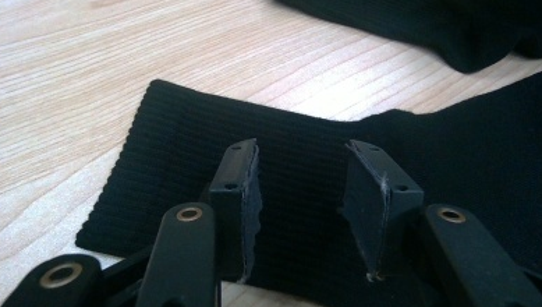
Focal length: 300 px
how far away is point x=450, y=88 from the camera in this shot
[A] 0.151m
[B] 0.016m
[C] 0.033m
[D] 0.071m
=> [A] 0.151m
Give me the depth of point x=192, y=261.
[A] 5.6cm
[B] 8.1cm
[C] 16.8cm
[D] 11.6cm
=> [A] 5.6cm
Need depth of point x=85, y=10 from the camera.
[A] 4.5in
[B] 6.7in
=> [B] 6.7in
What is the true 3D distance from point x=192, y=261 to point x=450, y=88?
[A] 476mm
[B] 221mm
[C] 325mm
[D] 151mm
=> [D] 151mm
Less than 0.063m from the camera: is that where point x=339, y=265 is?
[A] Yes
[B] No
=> [B] No
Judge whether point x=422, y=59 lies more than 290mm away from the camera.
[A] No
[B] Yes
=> [A] No
